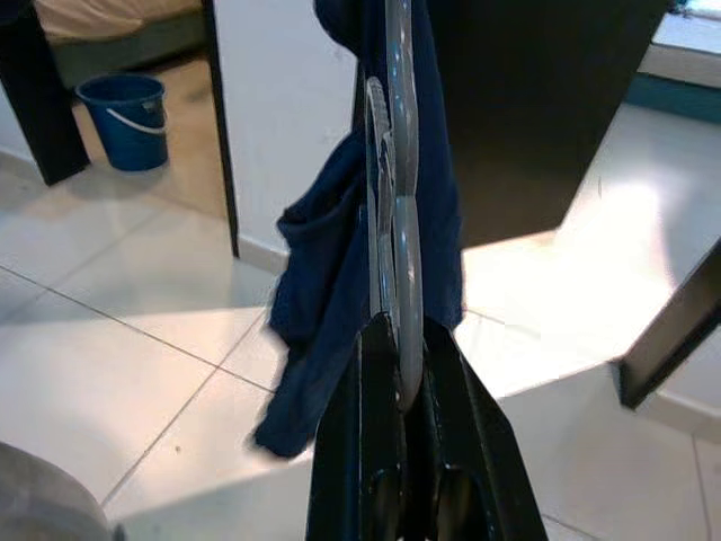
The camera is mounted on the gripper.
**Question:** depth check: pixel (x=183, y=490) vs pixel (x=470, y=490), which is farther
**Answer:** Pixel (x=183, y=490) is further away.

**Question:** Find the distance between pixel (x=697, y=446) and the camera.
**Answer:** Close to 95 centimetres.

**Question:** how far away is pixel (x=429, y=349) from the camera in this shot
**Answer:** Estimated at 8 centimetres.

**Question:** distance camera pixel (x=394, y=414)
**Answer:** That's 7 centimetres.

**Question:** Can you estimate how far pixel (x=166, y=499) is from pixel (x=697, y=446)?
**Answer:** I get 108 centimetres.

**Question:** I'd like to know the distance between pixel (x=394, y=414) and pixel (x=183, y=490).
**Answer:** Looks like 95 centimetres.

